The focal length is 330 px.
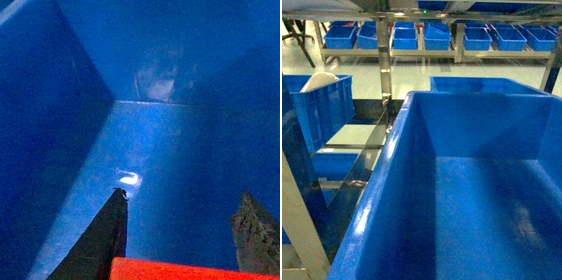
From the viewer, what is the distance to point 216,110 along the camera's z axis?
0.428m

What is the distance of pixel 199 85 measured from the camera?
41.4 cm

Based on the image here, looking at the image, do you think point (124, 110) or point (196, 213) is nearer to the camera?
point (196, 213)

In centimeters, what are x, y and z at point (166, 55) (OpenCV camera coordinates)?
(3.3, -10.3, 39.7)

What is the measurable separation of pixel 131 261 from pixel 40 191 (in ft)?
1.071

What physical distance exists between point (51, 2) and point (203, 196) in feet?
0.933

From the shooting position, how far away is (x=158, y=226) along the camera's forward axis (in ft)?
1.086

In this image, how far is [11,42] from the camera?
33.3 cm

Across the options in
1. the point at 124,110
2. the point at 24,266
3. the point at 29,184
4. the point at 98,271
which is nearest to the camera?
the point at 98,271

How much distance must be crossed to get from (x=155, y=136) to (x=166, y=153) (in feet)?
0.103

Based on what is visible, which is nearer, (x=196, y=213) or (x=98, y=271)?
(x=98, y=271)

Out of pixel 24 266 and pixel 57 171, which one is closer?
pixel 24 266

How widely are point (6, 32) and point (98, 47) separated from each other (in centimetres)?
12.1

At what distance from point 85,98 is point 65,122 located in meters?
0.056

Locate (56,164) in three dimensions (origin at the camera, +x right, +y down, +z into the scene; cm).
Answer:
(-10.2, 3.0, 40.9)

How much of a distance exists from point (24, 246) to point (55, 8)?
27.1cm

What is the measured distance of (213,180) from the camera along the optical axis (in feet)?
1.176

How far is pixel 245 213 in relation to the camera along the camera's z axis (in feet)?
0.286

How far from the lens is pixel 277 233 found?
0.251 ft

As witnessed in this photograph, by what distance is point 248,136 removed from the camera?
391 millimetres

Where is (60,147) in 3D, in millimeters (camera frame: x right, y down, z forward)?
(-101, 10, 427)

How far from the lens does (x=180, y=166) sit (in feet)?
1.239

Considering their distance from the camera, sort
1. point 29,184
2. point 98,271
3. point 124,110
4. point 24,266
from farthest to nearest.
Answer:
point 124,110
point 29,184
point 24,266
point 98,271
